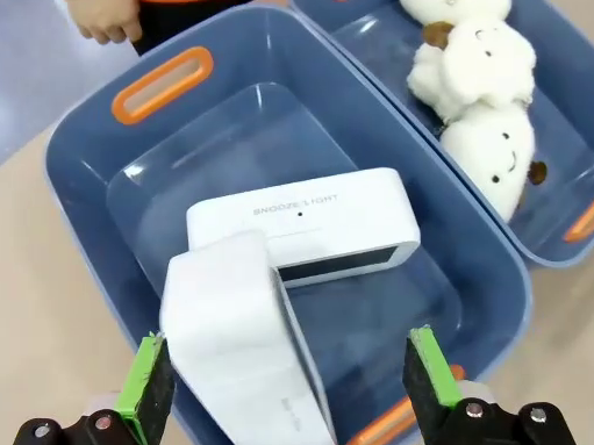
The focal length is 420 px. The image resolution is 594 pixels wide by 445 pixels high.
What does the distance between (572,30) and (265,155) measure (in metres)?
0.284

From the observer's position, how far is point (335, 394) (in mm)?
280

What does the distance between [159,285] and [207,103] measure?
0.149 metres

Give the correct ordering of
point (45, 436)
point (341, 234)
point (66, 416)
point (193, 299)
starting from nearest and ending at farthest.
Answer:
point (45, 436) → point (193, 299) → point (341, 234) → point (66, 416)

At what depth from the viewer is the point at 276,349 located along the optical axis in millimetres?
163

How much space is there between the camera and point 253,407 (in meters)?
0.175

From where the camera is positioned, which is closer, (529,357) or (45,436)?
(45,436)

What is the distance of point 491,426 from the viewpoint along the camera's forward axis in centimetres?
8.9

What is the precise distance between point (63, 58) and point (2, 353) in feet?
5.276

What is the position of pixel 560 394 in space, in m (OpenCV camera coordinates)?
(0.217, 0.139, 0.277)

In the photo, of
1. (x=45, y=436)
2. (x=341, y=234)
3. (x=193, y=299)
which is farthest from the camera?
(x=341, y=234)

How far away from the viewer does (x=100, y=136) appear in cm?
28.0

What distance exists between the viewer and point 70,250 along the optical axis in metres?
0.316

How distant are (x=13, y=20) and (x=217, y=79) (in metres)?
2.059

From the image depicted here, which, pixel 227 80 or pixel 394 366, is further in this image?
pixel 227 80

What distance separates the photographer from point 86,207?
10.52 inches

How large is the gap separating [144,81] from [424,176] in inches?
7.91

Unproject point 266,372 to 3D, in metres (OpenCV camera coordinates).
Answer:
(-0.012, 0.062, 0.166)

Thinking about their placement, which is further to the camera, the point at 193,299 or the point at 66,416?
the point at 66,416

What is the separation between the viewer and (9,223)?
323mm

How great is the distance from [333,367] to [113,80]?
253mm

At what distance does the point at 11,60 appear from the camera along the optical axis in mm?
1500

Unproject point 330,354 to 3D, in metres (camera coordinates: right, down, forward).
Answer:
(0.024, 0.094, 0.289)
